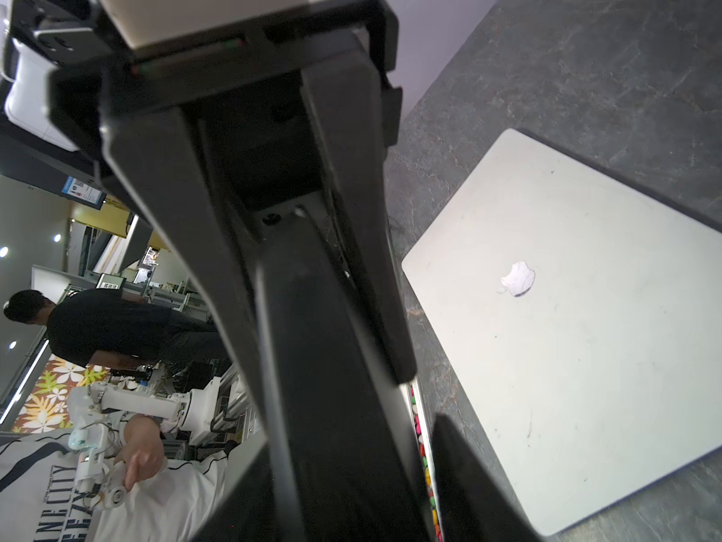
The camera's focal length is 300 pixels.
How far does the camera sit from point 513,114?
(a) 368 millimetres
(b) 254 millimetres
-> (a)
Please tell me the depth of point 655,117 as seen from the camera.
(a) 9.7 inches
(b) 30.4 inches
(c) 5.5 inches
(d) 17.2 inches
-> (a)
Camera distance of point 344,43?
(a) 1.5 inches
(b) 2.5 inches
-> (b)
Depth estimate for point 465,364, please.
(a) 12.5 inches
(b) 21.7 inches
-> (a)
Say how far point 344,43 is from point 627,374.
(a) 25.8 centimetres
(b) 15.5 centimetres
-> (a)
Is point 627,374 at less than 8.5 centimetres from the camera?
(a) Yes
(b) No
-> (b)
